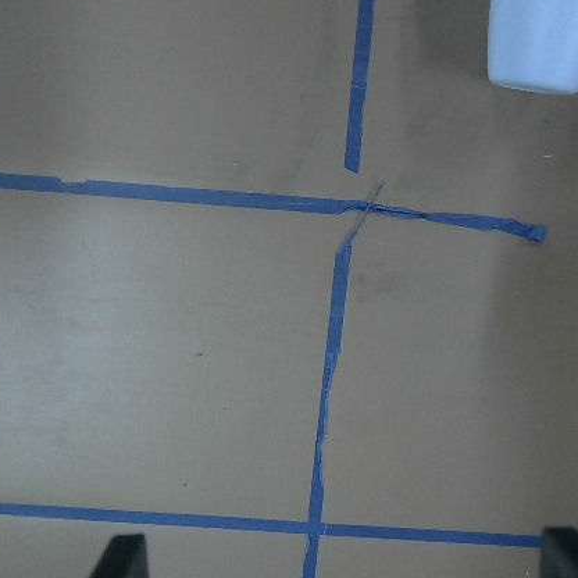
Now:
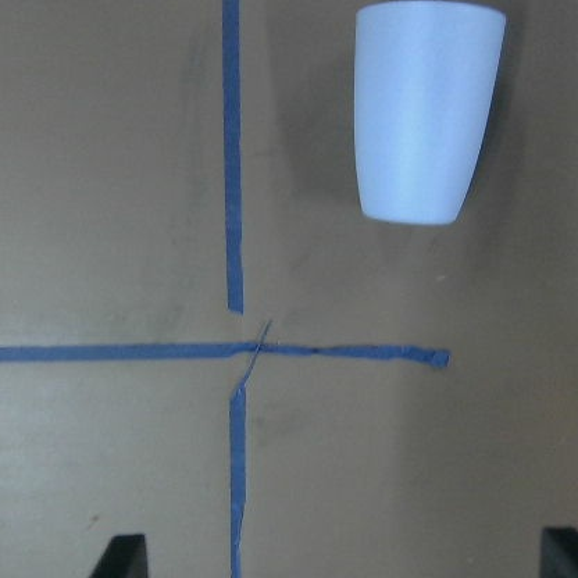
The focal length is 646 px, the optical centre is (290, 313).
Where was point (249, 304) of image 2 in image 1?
[364, 165]
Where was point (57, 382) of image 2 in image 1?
[178, 222]
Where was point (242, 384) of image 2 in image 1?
[349, 241]
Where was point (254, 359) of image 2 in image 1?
[364, 218]
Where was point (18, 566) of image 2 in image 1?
[124, 393]
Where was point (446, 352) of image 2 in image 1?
[543, 228]
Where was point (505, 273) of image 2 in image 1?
out of view
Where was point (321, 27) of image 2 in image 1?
out of view
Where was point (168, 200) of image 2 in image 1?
[300, 55]
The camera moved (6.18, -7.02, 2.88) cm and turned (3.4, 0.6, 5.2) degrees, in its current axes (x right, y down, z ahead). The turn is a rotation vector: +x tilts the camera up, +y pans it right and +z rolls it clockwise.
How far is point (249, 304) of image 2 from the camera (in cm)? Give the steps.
In image 1: (364, 165)
Lens distortion: small
Without the rotation = (364, 165) rotated by (-3.4, -0.6, -5.2) degrees = (345, 199)
Disparity in y = 199 - 304 = -105 px
Pixels from centre = 199 - 313 = -114 px
Depth = (focal length * move down - pixels from centre * move ahead) / disparity = (646 * (-7.02) - (-114) * 2.88) / (-105) = (-4534.92 - (-328.32)) / (-105) = -4206.6 / (-105) = 40.1 cm
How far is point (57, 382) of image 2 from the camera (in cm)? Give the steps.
In image 1: (178, 222)
Lens distortion: small
Without the rotation = (178, 222) rotated by (-3.4, -0.6, -5.2) degrees = (166, 271)
Disparity in y = 271 - 382 = -111 px
Pixels from centre = 271 - 313 = -42 px
Depth = (focal length * move down - pixels from centre * move ahead) / disparity = (646 * (-7.02) - (-42) * 2.88) / (-111) = (-4534.92 - (-120.96)) / (-111) = -4413.96 / (-111) = 39.8 cm
